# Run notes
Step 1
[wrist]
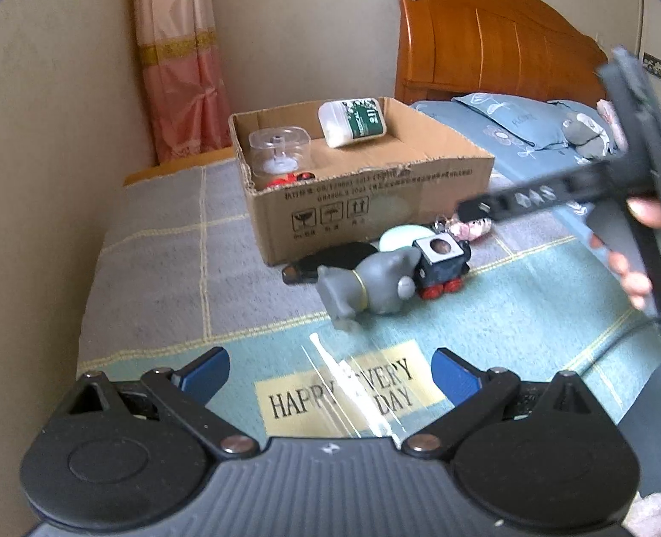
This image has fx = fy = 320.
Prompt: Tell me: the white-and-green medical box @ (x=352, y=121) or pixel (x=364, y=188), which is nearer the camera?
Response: Pixel (x=364, y=188)

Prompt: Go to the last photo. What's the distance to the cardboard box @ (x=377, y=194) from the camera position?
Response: 10.4 in

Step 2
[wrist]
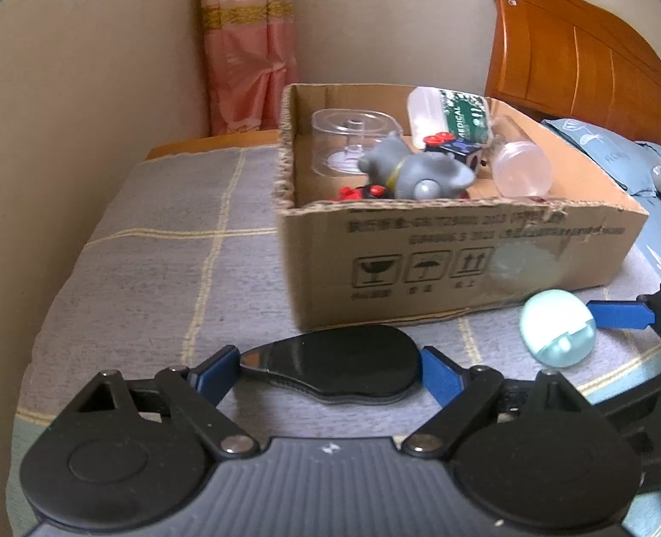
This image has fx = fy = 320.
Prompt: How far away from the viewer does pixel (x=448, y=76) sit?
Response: 37.8 in

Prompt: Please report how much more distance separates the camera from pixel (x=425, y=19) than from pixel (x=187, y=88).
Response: 8.9 in

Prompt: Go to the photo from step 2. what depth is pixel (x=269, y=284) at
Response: 7.4 in

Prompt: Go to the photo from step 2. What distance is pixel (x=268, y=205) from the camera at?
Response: 9.7 in

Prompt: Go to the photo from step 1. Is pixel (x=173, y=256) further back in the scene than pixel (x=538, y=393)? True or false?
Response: True

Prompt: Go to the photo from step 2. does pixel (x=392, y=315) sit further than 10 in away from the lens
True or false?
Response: False

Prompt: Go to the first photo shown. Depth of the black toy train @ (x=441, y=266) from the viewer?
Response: 8.8 in

